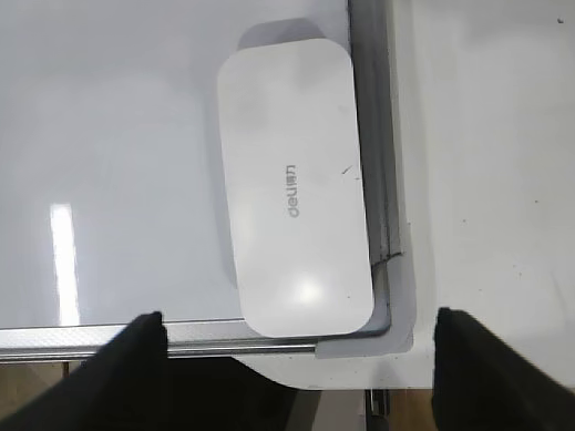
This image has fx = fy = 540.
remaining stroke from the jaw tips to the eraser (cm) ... 12
